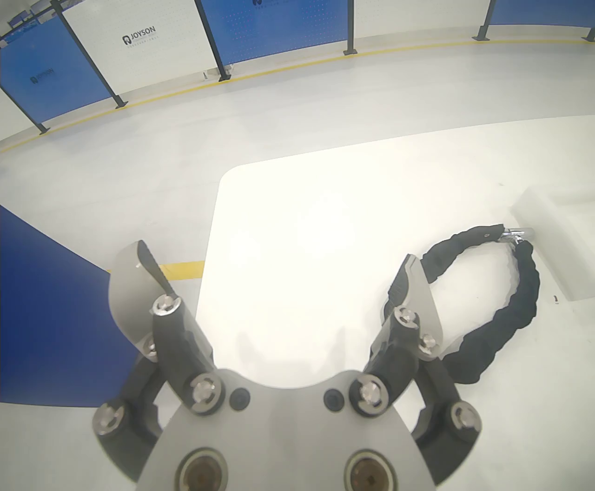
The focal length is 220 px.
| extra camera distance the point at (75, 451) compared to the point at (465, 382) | 611 millimeters |
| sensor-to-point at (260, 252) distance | 377 millimeters |
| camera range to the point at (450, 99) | 1585 millimeters |
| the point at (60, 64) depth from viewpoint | 2336 millimeters |
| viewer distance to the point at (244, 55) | 2433 millimeters |
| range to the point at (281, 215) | 413 millimeters |
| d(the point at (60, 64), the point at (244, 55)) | 2253 millimeters |
